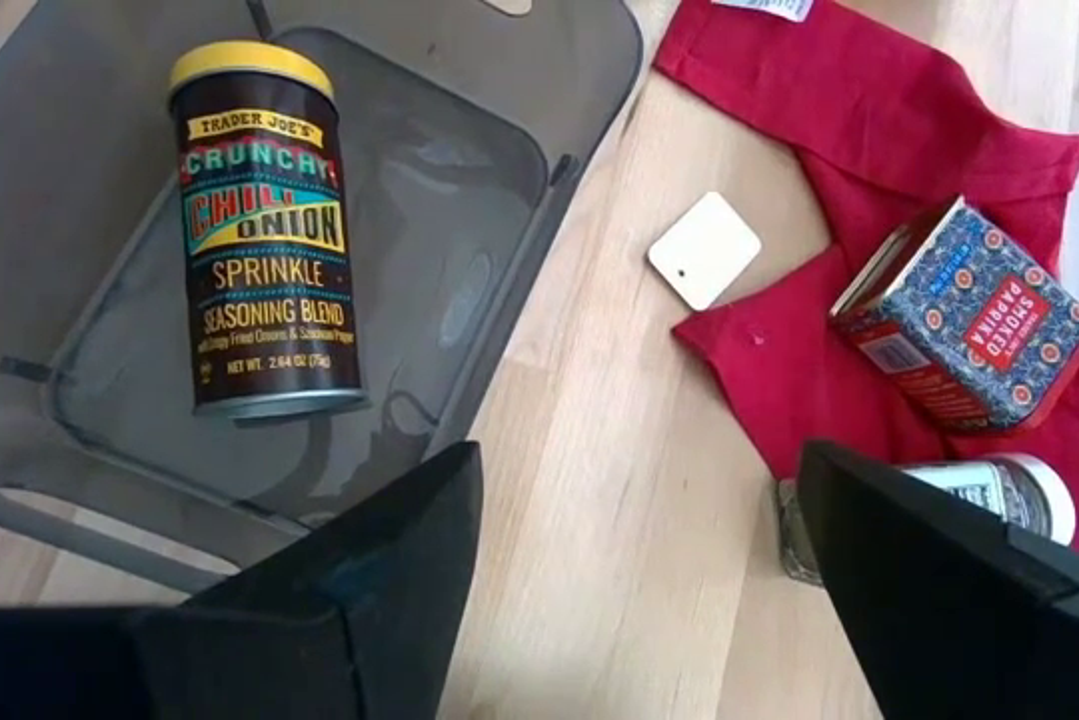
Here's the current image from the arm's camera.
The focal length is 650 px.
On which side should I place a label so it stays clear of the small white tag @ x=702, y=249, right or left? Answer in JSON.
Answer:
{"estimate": "left"}
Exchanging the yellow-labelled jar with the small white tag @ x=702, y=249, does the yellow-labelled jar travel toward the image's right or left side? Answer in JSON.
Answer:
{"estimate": "right"}
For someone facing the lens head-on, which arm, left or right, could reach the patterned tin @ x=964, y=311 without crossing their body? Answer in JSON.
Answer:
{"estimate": "left"}
